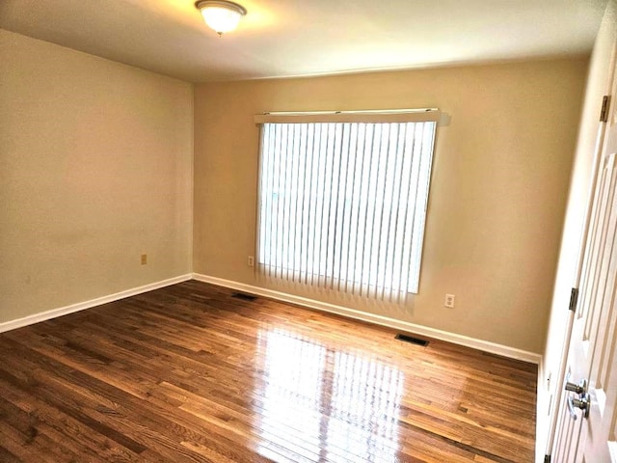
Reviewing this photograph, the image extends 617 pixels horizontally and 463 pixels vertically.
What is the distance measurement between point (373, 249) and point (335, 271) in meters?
0.49

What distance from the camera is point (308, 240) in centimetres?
396

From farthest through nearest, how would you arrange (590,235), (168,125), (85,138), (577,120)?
(168,125), (85,138), (577,120), (590,235)

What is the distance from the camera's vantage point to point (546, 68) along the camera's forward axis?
113 inches

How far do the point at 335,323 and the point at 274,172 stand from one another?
5.53ft

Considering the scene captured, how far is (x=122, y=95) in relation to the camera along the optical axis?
3771 millimetres

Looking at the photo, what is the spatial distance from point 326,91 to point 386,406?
282 centimetres

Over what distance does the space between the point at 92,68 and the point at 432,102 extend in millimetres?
3056

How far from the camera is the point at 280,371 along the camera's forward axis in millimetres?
2750

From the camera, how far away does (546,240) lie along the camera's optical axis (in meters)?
2.98

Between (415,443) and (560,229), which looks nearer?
(415,443)

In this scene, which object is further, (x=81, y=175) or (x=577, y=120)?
(x=81, y=175)

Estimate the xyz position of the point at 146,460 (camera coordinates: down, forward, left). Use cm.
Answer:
(110, 184, 78)

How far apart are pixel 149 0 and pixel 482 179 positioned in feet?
8.82

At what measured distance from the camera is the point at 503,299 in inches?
125

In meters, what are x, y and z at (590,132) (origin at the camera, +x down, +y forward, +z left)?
(-0.51, 1.97, -1.45)

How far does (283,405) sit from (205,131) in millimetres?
3279

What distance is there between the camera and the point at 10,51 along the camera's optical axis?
9.62 ft

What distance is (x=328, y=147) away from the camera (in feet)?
12.2

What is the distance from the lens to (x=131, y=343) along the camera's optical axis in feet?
9.97

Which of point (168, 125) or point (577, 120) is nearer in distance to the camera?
point (577, 120)

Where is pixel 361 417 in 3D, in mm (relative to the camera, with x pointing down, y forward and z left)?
(1107, 2285, -313)

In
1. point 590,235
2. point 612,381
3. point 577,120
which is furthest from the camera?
point 577,120
